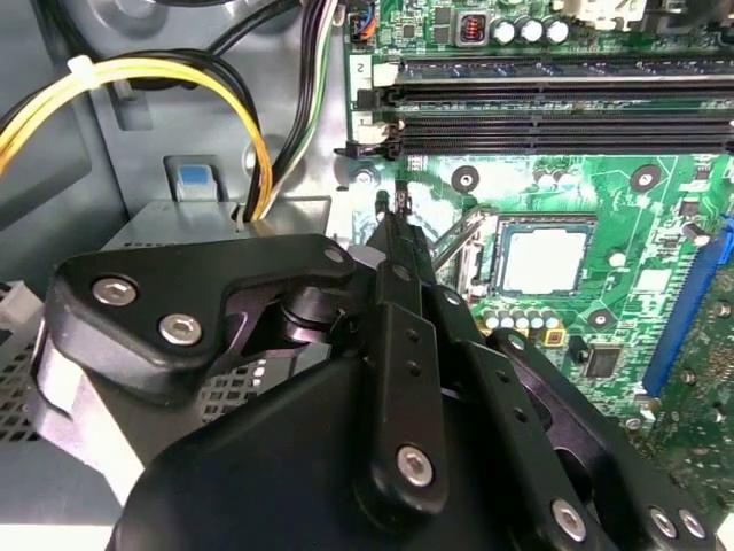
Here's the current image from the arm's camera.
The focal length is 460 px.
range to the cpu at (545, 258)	21 centimeters.
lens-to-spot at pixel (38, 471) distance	10 centimeters.
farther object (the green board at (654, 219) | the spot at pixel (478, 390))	The green board at (654, 219).
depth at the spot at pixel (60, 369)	7 centimeters.
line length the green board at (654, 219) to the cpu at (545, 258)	5 centimeters.
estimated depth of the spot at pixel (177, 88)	19 centimeters.
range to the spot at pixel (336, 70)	18 centimeters.
